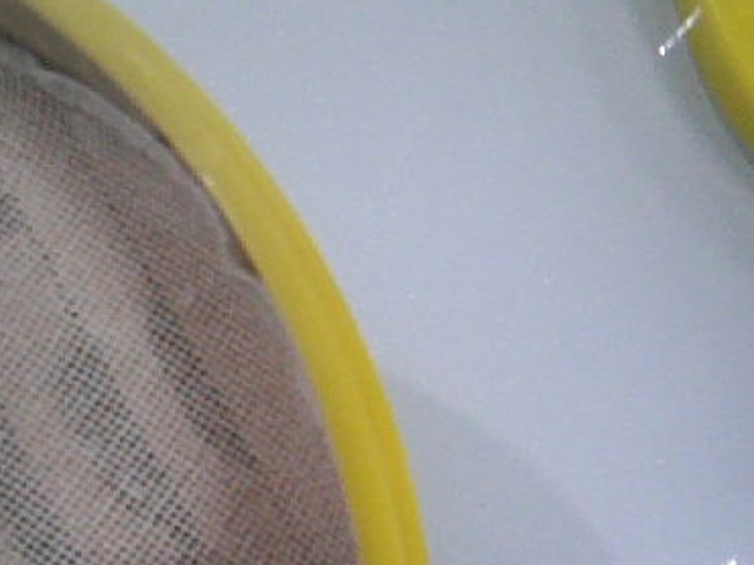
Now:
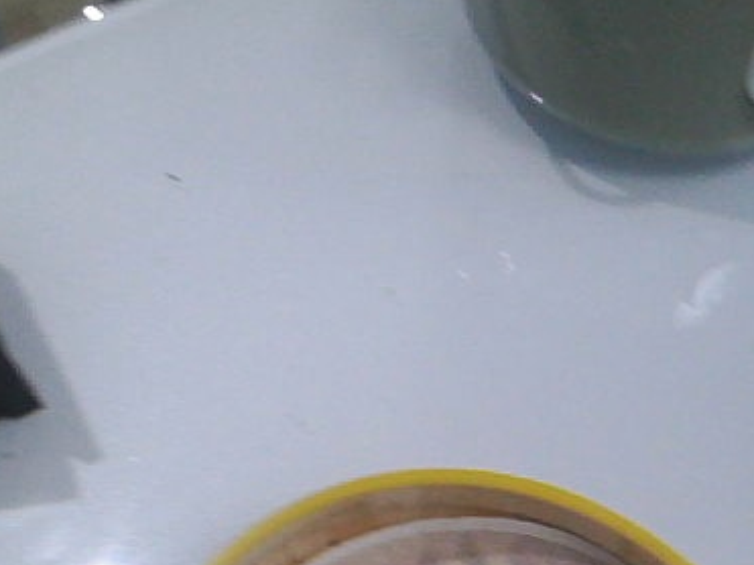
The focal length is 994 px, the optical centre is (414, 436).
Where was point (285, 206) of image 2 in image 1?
out of view
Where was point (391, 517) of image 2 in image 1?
out of view
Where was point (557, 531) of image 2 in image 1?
out of view
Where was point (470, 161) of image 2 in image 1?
out of view
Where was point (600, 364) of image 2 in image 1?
out of view
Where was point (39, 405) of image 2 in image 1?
out of view
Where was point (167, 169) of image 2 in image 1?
out of view
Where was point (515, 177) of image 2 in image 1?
out of view
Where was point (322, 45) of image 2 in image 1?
out of view
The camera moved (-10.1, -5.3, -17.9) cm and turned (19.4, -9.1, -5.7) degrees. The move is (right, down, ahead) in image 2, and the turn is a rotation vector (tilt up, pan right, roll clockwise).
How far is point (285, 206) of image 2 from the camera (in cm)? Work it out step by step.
Match in image 1: out of view, so can't triangulate
Depth ~ 54.1 cm
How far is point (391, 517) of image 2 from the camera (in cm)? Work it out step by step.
Match in image 1: out of view, so can't triangulate
Depth ~ 34.1 cm
